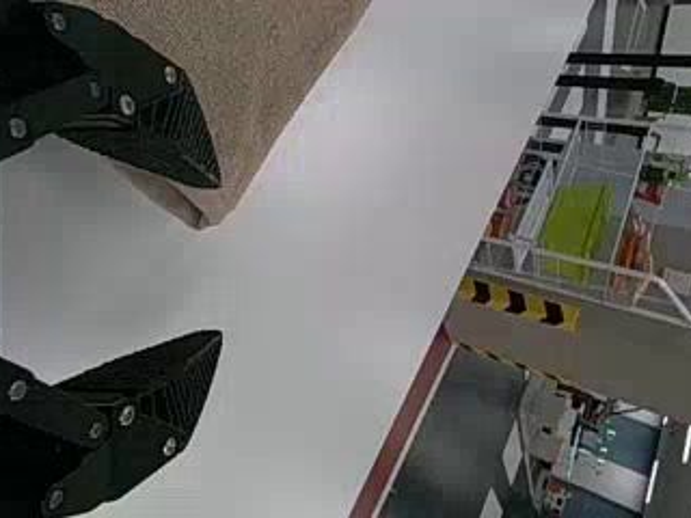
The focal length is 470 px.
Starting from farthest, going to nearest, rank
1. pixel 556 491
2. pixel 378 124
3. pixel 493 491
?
pixel 556 491
pixel 493 491
pixel 378 124

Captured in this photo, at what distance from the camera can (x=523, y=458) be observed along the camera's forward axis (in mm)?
6686

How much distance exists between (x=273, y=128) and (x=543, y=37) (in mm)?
604

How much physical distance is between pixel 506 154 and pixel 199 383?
62.1 cm

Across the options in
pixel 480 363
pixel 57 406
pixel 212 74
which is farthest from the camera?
pixel 480 363

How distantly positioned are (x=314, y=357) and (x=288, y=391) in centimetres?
3.5

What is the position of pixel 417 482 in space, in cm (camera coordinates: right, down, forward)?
(52.9, 162.1, 335.8)

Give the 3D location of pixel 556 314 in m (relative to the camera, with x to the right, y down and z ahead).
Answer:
(1.012, 0.265, 2.166)

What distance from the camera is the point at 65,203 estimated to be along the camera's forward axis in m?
0.212

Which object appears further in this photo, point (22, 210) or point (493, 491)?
point (493, 491)

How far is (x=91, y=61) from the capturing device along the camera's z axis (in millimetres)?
130

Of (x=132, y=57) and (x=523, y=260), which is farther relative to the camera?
(x=523, y=260)

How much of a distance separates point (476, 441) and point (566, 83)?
3426 millimetres

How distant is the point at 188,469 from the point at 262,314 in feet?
0.355

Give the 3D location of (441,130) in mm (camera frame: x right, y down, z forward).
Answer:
(103, -138, 494)

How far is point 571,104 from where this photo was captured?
3.773 meters

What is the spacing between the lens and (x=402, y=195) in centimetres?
45.7

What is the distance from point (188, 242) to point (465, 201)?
16.20 inches

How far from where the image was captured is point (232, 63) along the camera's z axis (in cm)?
25.2

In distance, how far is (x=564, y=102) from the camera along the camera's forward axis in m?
3.667

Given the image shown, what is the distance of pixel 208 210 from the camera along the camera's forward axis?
0.781ft

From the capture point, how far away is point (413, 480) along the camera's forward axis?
326.5cm

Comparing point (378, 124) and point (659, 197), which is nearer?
point (378, 124)
